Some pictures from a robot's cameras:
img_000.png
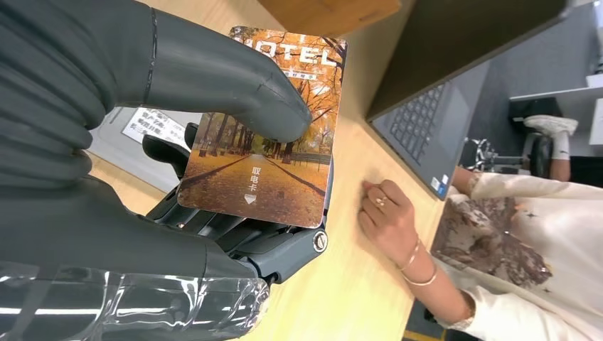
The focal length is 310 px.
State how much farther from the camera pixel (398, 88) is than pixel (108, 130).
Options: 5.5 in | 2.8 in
5.5 in
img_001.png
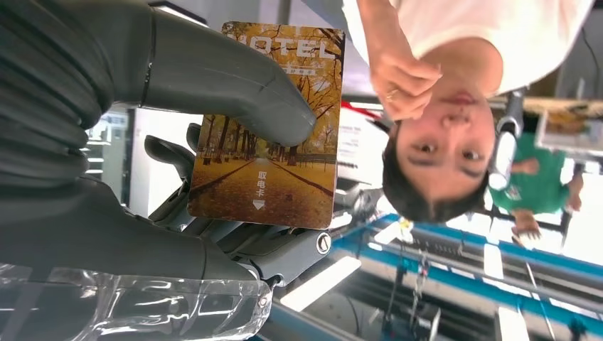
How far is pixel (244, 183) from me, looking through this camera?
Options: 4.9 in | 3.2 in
4.9 in
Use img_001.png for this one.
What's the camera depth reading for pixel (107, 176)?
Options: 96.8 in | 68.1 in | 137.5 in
137.5 in
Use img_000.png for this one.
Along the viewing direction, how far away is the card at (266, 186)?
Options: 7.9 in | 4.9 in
4.9 in
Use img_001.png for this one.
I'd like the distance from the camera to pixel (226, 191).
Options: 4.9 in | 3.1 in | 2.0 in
4.9 in
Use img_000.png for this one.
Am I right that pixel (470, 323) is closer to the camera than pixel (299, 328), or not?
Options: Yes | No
No
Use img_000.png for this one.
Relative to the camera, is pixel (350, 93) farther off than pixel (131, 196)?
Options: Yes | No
Yes
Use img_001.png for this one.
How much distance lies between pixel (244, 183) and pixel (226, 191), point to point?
0.3 in
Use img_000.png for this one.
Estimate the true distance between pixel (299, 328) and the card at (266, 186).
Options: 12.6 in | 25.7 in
12.6 in
